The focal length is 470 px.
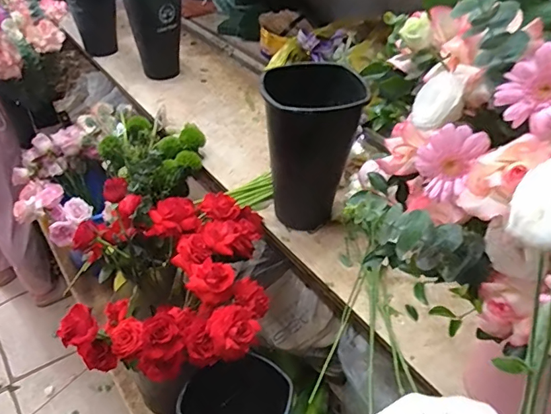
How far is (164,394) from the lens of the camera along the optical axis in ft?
3.583

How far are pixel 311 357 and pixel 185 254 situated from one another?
1.269ft

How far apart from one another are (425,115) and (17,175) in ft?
4.020

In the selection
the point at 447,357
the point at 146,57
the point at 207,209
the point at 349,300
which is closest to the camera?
the point at 447,357

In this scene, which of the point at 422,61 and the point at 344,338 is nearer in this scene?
the point at 422,61

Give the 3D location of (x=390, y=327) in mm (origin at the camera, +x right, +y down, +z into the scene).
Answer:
(193, 205, 806)

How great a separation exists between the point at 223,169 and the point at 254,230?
0.265 meters

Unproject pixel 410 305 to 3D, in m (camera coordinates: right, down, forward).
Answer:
(0.235, 0.176, 0.843)

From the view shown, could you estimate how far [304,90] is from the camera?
0.923 metres

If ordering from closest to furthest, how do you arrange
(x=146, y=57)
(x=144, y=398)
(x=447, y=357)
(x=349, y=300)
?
(x=447, y=357), (x=349, y=300), (x=144, y=398), (x=146, y=57)

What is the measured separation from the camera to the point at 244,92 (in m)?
1.453

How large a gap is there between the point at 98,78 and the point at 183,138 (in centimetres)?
74.1

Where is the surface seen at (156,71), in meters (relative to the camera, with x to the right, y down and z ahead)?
(-0.390, -0.434, 1.502)

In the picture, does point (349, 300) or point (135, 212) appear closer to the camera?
point (349, 300)

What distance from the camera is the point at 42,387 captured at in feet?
5.091

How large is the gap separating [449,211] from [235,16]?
1.468m

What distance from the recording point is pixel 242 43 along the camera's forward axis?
1.654 m

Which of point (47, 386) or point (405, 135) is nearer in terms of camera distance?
point (405, 135)

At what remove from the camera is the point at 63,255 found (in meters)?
1.526

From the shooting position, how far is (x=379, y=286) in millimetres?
866

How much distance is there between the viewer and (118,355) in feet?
2.521

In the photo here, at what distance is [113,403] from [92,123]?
0.922 metres

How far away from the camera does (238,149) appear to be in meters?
1.224
